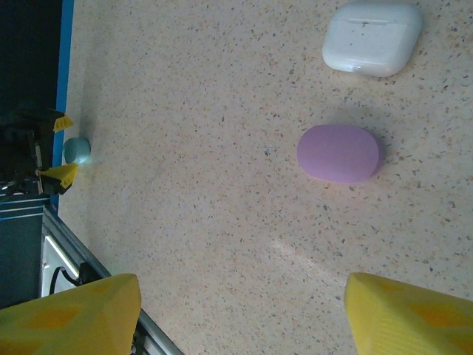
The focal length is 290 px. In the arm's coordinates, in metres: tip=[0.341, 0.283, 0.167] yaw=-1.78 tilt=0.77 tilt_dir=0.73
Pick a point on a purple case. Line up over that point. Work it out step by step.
Purple case: at (339, 153)
Going straight down, the gripper lands at: (369, 220)
Gap right in the image ~ -0.013 m
Gap up in the image ~ 0.048 m
Image right, in the arm's axes = (cos(yaw), sin(yaw)) = (cos(-1.78), sin(-1.78)) = (-0.208, -0.978)
Image up, in the arm's axes = (-sin(yaw), cos(yaw)) = (0.978, -0.208)
Move = gap right * image right + gap up * image up = -0.013 * (-0.208, -0.978) + 0.048 * (0.978, -0.208) = (0.050, 0.003) m
Goal = tip + move = (0.341, 0.283) + (0.050, 0.003) = (0.391, 0.286) m
Distance to move = sqrt(0.050**2 + 0.003**2) = 0.050 m
Lined up to begin with (within 0.02 m)? 0.050 >= 0.02, so no
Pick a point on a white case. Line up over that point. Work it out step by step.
White case: at (373, 38)
Going straight down, the gripper lands at: (369, 220)
Gap right in the image ~ 0.009 m
Gap up in the image ~ 0.122 m
Image right, in the arm's axes = (cos(yaw), sin(yaw)) = (cos(-1.78), sin(-1.78)) = (-0.208, -0.978)
Image up, in the arm's axes = (-sin(yaw), cos(yaw)) = (0.978, -0.208)
Move = gap right * image right + gap up * image up = 0.009 * (-0.208, -0.978) + 0.122 * (0.978, -0.208) = (0.117, -0.034) m
Goal = tip + move = (0.341, 0.283) + (0.117, -0.034) = (0.458, 0.249) m
Distance to move = sqrt(0.117**2 + (-0.034)**2) = 0.122 m
Lined up to begin with (within 0.02 m)? 0.122 >= 0.02, so no
